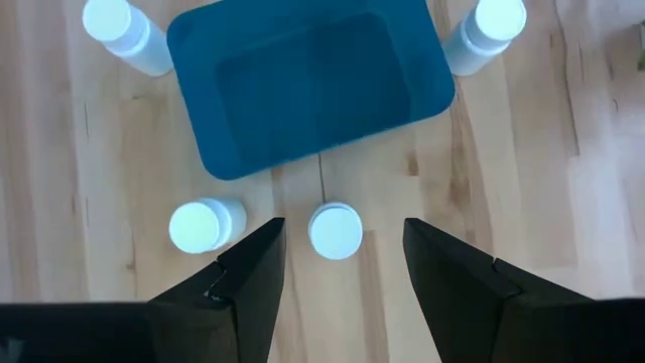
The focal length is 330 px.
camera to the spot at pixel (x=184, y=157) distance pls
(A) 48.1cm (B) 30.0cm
(B) 30.0cm
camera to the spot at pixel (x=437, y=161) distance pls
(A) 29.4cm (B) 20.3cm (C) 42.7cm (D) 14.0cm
(A) 29.4cm
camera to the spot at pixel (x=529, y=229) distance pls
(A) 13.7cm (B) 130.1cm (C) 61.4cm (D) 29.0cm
(D) 29.0cm
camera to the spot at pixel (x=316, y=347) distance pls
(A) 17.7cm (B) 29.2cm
(B) 29.2cm
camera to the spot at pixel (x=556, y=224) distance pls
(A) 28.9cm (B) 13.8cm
(A) 28.9cm
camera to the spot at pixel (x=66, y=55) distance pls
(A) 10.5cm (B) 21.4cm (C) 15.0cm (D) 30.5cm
(D) 30.5cm
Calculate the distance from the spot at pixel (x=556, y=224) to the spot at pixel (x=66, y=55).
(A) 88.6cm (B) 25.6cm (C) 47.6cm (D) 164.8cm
(C) 47.6cm
